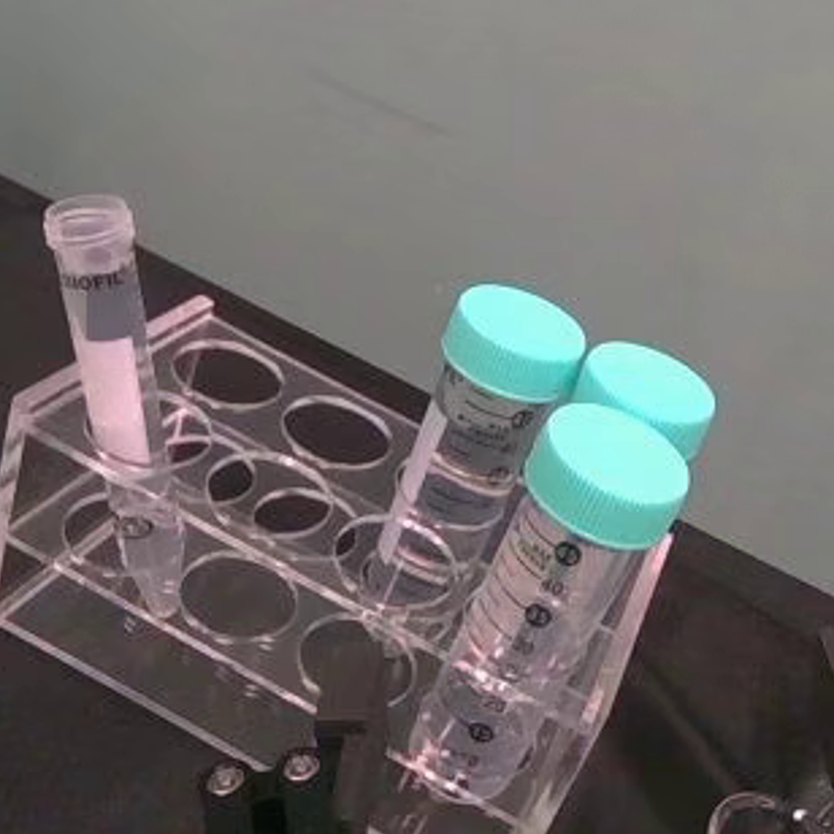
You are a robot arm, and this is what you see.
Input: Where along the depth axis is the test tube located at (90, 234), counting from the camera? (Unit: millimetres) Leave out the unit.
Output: 233
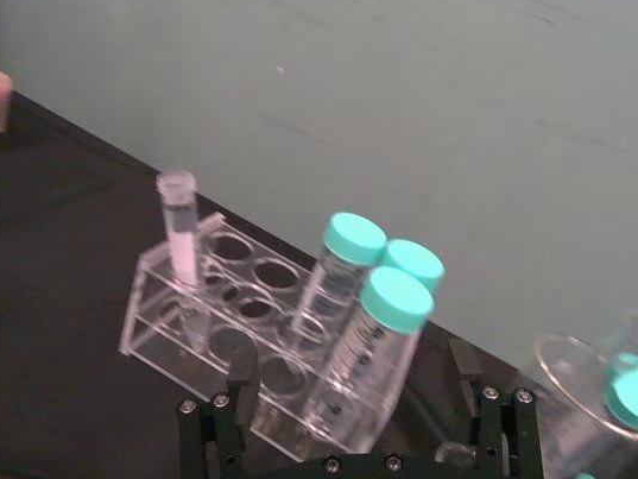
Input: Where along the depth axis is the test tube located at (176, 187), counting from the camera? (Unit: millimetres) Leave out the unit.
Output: 242
